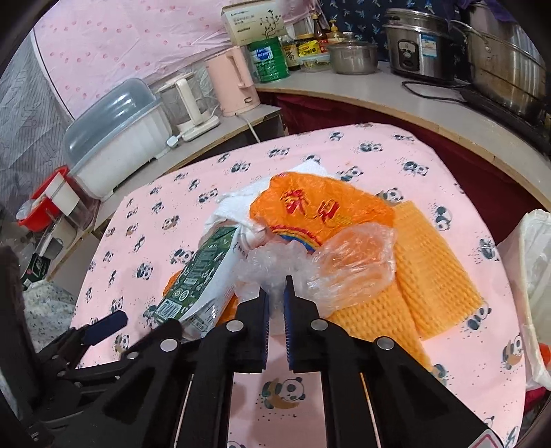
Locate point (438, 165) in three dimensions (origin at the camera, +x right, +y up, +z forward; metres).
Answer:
(0.228, 0.093, 0.227)

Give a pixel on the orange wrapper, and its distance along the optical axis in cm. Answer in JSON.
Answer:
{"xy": [320, 210], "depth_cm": 19.5}

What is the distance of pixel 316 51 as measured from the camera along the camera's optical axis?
0.685m

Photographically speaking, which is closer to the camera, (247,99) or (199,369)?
(199,369)

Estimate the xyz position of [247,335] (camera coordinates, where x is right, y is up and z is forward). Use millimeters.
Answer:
(-12, -41, 76)

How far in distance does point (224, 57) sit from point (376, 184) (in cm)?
62.3

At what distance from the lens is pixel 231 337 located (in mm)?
71

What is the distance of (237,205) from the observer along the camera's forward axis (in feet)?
0.758

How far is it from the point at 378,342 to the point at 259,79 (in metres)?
0.895

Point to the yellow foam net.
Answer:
(437,262)

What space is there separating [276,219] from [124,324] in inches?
7.51

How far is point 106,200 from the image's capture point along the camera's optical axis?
22.14 inches

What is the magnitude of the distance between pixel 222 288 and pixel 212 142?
510mm

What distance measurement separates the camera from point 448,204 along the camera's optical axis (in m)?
0.190

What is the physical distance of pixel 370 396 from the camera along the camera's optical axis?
55 millimetres

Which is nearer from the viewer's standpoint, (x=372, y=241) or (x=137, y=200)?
(x=372, y=241)

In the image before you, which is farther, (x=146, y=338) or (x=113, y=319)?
(x=113, y=319)

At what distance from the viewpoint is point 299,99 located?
0.571 meters

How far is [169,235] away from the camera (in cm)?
29.8
